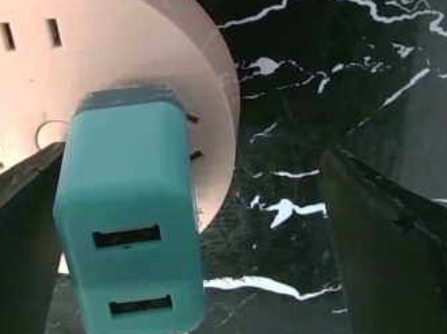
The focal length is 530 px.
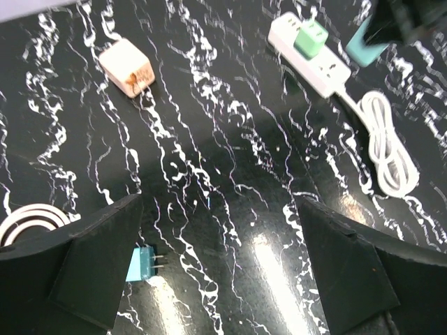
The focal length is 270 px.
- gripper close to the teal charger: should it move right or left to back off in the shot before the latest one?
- right
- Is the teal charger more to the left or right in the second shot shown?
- right
